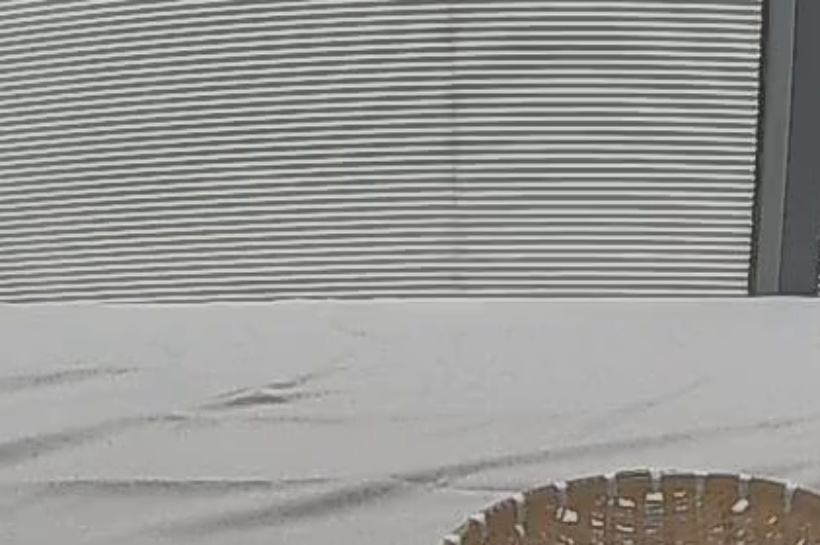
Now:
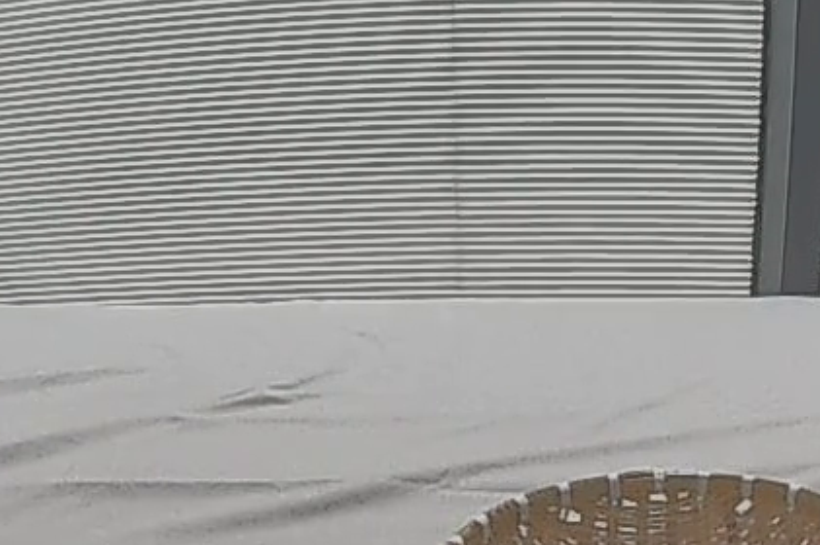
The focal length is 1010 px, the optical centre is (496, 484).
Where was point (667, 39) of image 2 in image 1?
[663, 39]
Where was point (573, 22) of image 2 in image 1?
[570, 22]
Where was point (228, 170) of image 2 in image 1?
[225, 169]
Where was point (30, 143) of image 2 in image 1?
[27, 143]
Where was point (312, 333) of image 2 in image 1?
[309, 333]
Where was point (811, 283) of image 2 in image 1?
[807, 282]
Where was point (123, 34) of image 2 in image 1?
[120, 32]
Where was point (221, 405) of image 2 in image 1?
[217, 404]
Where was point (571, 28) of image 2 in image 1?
[568, 27]
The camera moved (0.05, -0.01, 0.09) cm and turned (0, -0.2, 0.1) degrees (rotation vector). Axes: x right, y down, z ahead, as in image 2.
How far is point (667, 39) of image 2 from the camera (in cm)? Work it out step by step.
In image 1: (663, 39)
Lens distortion: too large to triangulate
Depth ~ 144.9 cm
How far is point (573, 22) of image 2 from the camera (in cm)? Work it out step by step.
In image 1: (570, 22)
Lens distortion: too large to triangulate
Depth ~ 144.1 cm
